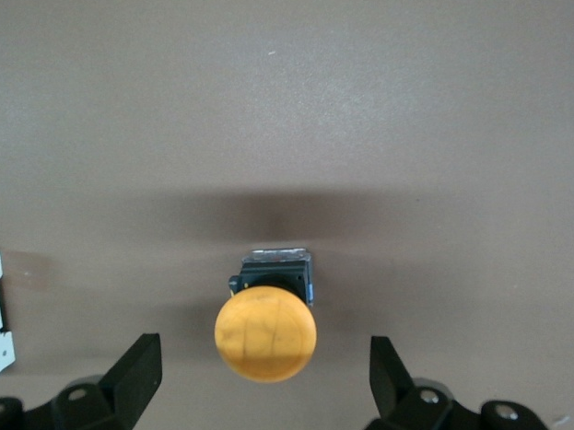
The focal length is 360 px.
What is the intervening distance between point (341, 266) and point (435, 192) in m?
0.07

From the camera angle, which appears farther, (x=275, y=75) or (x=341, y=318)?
(x=341, y=318)

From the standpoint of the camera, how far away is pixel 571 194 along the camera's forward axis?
195mm

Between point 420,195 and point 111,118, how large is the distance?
0.586 feet

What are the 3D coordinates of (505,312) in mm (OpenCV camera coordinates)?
(129, 58, 207)

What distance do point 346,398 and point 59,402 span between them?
0.551ft

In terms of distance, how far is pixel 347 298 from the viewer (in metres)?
0.21

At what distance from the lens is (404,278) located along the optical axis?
207 millimetres

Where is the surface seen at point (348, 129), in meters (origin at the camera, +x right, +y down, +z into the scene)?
(0.034, -0.047, 0.195)

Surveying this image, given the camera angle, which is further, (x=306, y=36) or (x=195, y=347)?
(x=195, y=347)

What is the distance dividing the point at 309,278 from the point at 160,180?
10.1 cm

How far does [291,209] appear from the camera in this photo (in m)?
0.20

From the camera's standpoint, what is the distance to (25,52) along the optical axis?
19.7cm

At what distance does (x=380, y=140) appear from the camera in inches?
7.69

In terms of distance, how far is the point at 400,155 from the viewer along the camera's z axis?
196 mm

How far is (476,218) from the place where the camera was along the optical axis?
20.0cm

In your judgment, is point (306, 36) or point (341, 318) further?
point (341, 318)

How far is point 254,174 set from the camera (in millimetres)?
202

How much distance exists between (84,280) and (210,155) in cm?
11.0

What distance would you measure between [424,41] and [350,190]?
87mm

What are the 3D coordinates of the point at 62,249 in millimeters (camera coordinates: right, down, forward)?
(-135, 21, 214)
